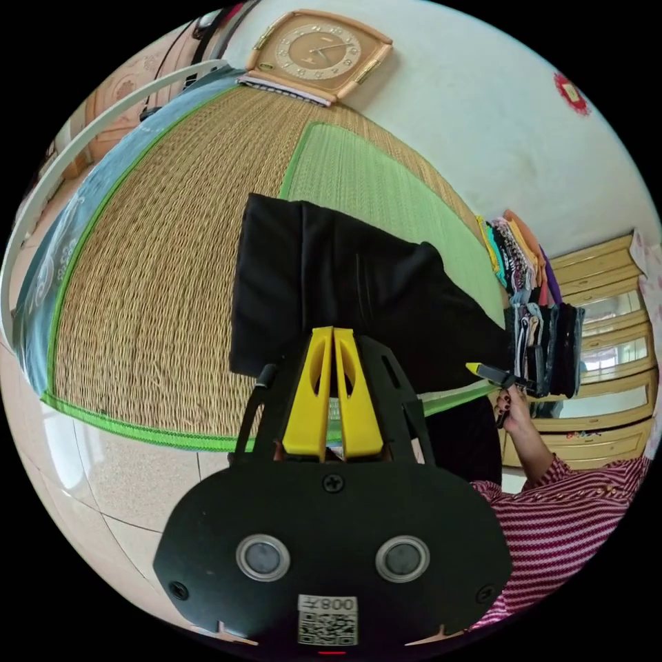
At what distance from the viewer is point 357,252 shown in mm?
247

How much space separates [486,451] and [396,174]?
0.753 meters

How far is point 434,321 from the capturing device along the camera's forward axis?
339 mm

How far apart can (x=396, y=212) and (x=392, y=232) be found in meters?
0.072

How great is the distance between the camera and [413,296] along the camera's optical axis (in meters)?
0.312

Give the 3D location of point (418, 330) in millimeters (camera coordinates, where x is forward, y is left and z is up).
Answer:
(307, -140, 13)

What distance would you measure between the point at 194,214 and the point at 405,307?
0.320 meters

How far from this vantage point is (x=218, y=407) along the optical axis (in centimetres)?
15.9

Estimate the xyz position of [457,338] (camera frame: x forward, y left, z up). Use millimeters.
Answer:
(376, -269, 1)

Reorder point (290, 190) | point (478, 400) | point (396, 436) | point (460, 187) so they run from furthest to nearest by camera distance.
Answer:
point (460, 187) > point (478, 400) > point (290, 190) > point (396, 436)

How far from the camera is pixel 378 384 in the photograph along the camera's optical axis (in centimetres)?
8.6

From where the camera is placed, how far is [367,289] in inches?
9.82

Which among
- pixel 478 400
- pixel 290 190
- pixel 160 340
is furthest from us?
pixel 478 400

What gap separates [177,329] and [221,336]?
0.045 metres

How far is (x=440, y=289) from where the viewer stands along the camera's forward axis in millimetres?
377

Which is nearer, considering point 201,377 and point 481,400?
point 201,377

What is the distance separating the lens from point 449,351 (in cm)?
35.1

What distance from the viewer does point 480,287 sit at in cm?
57.6

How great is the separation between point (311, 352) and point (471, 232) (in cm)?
95.1

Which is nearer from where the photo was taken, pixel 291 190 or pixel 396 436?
pixel 396 436

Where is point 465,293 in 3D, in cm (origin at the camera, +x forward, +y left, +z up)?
(45.0, -35.7, 12.2)

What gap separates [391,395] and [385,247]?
266 millimetres

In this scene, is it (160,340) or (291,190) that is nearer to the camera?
(160,340)
